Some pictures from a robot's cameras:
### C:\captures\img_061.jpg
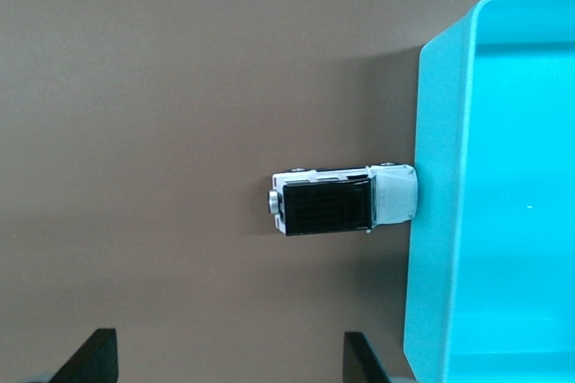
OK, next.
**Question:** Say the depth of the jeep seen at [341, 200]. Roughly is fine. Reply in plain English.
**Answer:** Roughly 309 millimeters.

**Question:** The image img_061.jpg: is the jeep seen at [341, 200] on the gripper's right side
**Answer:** Yes

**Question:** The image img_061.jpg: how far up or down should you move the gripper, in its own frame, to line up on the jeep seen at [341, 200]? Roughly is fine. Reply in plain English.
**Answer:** Shift 41 millimeters up to line up.

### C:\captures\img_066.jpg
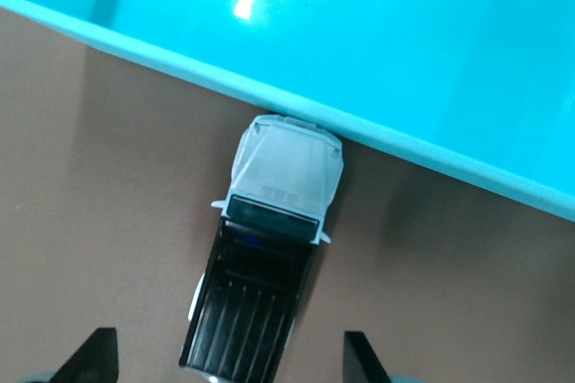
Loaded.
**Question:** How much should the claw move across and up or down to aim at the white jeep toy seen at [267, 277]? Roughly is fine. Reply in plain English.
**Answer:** 14 millimeters right and 25 millimeters up should do it.

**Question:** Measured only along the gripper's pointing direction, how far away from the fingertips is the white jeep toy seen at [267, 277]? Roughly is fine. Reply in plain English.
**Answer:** 7 millimeters in the pointing direction.

